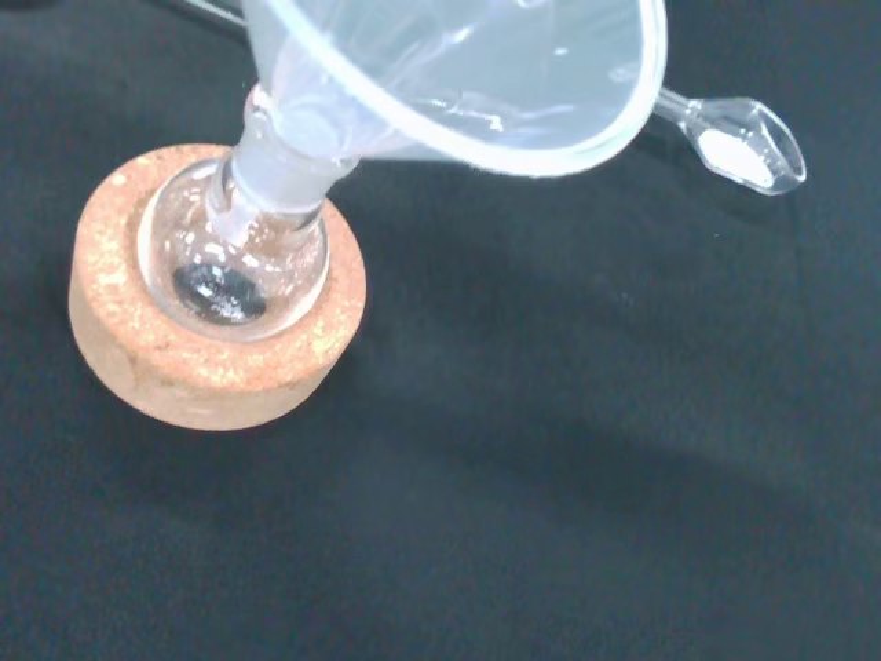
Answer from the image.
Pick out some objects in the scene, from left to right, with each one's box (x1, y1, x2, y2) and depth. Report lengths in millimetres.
- round glass flask: [138, 87, 357, 342], 213 mm
- clear plastic spoon: [654, 88, 807, 196], 404 mm

